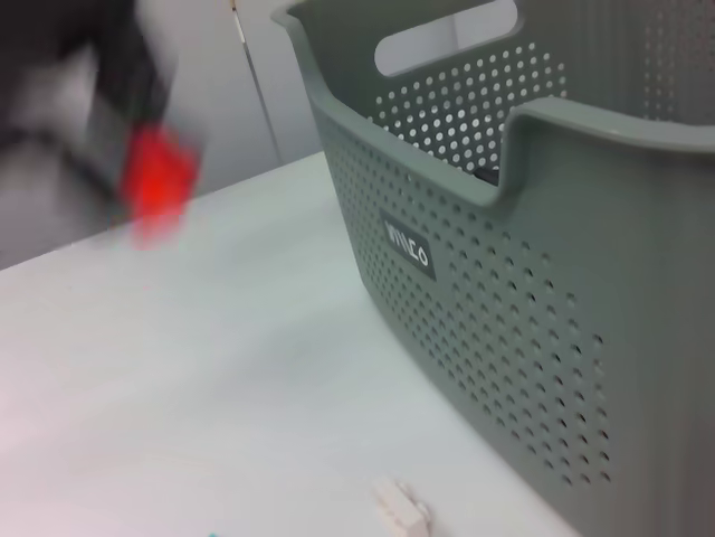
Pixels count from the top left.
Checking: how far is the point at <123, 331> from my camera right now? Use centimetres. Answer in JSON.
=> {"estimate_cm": 51.5}
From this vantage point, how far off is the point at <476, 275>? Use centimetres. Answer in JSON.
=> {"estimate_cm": 26.1}
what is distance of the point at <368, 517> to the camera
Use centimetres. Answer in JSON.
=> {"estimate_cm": 32.2}
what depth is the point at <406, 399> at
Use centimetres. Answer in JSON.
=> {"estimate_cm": 38.3}
